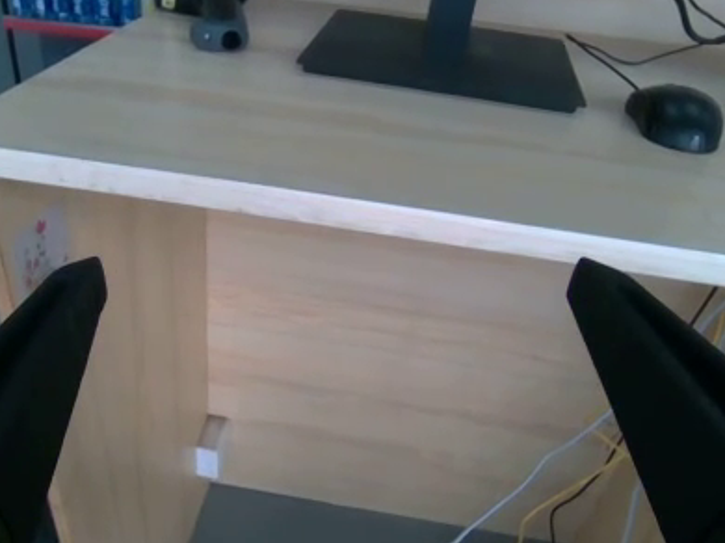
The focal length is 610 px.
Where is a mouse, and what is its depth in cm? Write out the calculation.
Position in the image: (675, 114)
Opposite edges: (627, 105), (721, 128)
Span in the image = √((721 − 627)² + (128 − 105)²) = 97 px
Real span ≈ 6.5 cm
Depth = focal length × real span / span in the image = 610 × 6.5 / 97 = 40.9 cm
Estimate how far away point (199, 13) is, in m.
0.56
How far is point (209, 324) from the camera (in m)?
0.97
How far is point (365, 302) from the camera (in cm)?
90.5
